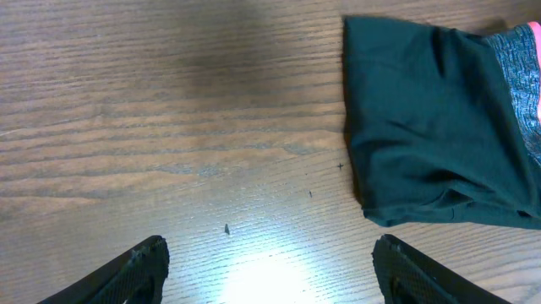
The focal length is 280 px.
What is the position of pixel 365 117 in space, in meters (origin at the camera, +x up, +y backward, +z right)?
(0.032, -0.252, 0.085)

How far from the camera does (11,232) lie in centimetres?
21.9

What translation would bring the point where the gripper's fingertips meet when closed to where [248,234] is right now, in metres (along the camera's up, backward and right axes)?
(-0.039, -0.148, -0.020)

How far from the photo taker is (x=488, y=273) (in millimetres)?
272

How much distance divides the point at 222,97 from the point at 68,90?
12.9 centimetres

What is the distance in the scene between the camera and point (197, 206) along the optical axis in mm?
239

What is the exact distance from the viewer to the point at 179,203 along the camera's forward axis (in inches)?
9.33

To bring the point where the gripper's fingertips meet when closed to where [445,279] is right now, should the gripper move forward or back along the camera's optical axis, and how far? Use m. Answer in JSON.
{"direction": "back", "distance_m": 0.033}

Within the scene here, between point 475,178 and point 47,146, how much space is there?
0.373 m

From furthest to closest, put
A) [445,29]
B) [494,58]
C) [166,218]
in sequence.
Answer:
[445,29], [494,58], [166,218]

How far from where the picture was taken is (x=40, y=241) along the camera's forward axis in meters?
0.221

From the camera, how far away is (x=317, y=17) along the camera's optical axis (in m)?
0.263

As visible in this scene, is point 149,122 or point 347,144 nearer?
point 149,122

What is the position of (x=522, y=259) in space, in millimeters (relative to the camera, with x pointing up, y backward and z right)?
(-110, -278, 256)

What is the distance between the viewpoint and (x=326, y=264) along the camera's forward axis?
25.1cm

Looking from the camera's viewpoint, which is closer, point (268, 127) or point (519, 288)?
point (268, 127)

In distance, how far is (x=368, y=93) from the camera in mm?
255

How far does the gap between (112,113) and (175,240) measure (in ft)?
0.399

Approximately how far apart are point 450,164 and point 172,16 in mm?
286

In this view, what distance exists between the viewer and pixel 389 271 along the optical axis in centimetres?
8.5

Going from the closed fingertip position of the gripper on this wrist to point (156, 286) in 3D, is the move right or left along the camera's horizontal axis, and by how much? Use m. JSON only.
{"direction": "left", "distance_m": 0.036}

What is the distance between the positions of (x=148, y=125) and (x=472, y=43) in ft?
1.026

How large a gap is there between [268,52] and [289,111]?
0.189 feet

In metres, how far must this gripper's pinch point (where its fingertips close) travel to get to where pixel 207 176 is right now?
0.157

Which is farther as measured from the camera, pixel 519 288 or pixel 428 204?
pixel 519 288

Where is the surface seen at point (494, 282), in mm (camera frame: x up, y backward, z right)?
(-131, -273, 222)

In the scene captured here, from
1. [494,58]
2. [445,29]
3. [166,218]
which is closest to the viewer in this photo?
[166,218]
